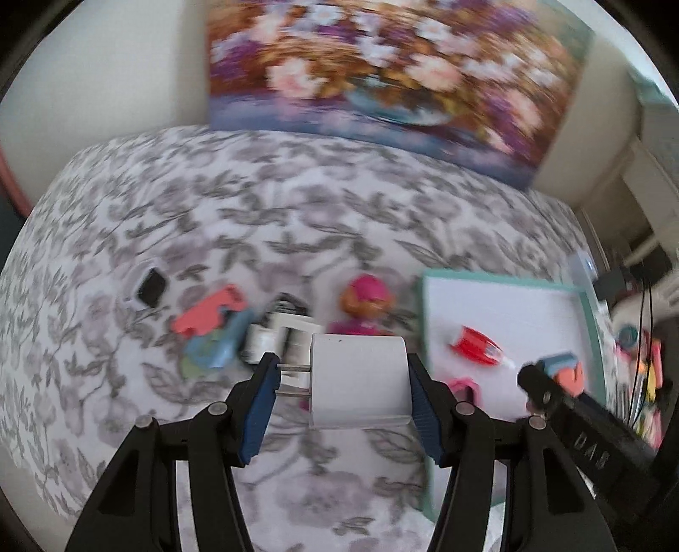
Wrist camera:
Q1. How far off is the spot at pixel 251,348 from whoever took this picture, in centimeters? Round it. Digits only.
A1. 18

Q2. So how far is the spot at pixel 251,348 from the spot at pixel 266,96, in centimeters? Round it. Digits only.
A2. 37

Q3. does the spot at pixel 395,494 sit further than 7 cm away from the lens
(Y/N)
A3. Y

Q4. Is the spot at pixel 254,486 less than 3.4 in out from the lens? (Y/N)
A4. N

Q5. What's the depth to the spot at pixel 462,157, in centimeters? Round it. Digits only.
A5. 36

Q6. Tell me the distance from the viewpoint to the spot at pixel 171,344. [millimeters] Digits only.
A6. 206

